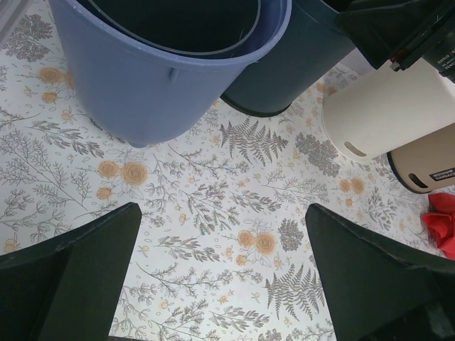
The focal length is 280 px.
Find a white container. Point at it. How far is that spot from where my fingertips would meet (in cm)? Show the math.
Where the fingertips would meet: at (221, 209), depth ≈ 14.9 cm
White container: at (386, 110), depth ≈ 52.6 cm
Ahead = object depth - fingertip depth = 52.6 - 14.9 = 37.7 cm
Right of the fingertips ≈ 30.6 cm
Down from the fingertips ≈ -14.2 cm
Straight-line distance = √(ahead² + right² + down²) = √(37.7² + 30.6² + (-14.2)²) = 50.6 cm
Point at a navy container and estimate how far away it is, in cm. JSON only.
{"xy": [311, 45], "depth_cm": 38.3}
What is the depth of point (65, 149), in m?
0.417
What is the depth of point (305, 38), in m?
0.374
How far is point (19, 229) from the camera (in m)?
0.369
